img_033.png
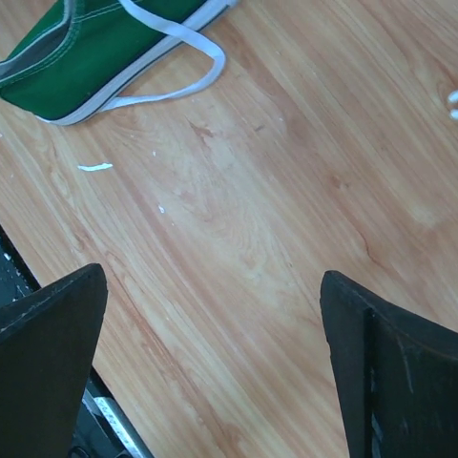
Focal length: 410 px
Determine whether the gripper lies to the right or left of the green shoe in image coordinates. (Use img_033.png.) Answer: Right
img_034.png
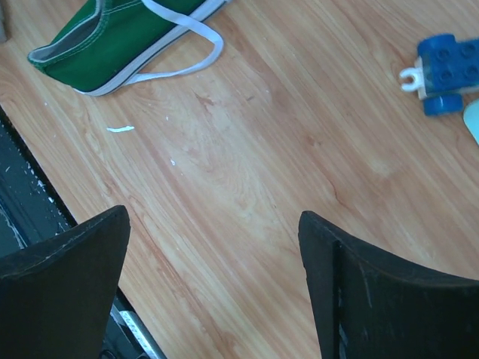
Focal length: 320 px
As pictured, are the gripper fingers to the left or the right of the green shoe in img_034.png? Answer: Right
